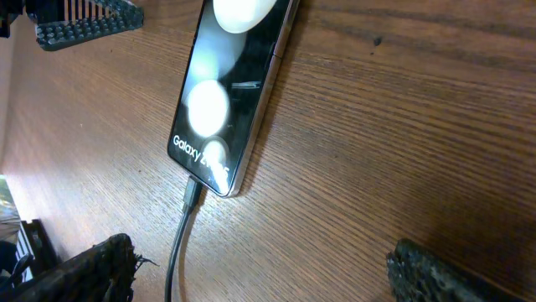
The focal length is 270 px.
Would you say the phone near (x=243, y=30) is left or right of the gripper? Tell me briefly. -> Left, no doubt.
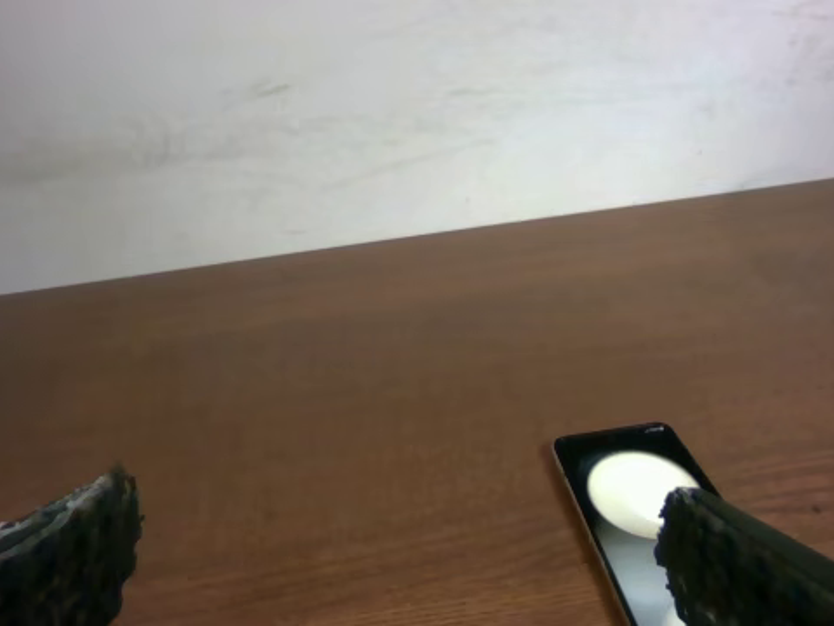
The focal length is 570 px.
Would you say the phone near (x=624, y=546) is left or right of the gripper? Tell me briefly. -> Right, no doubt.
